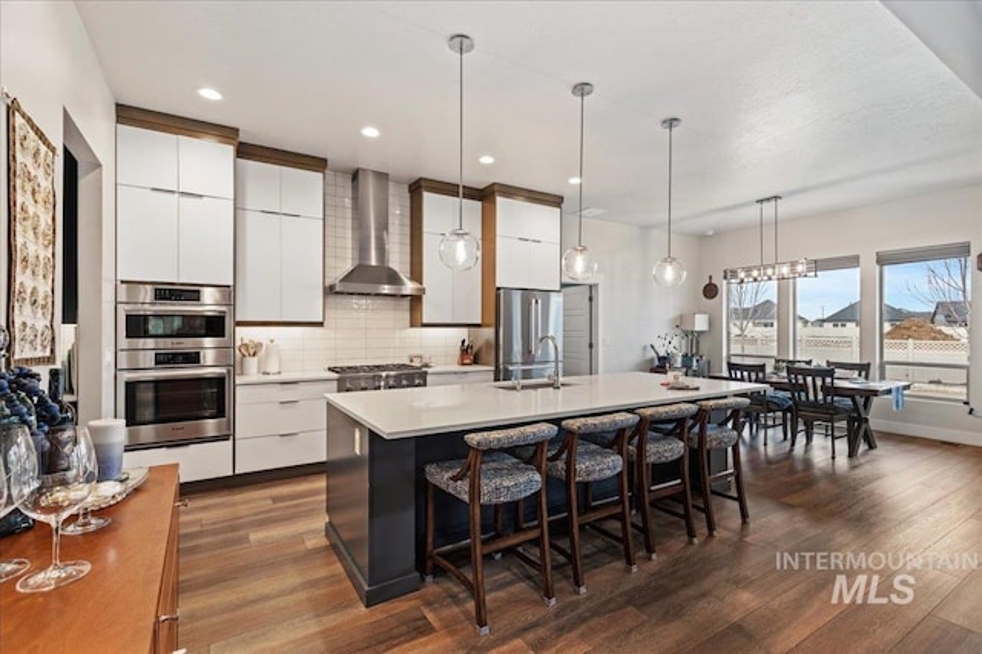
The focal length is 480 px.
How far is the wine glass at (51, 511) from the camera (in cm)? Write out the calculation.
Edges: (61, 431), (52, 590)
Real size ≈ 34.6 cm
Size in the image = sqrt((61 - 52)^2 + (590 - 431)^2) = 159 px
Depth = focal length * real size / size in the image = 480 * 34.6 / 159 = 104.5 cm
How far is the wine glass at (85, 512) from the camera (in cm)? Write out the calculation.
Edges: (94, 421), (68, 535)
Real size ≈ 29.3 cm
Size in the image = sqrt((94 - 68)^2 + (535 - 421)^2) = 117 px
Depth = focal length * real size / size in the image = 480 * 29.3 / 117 = 120.2 cm
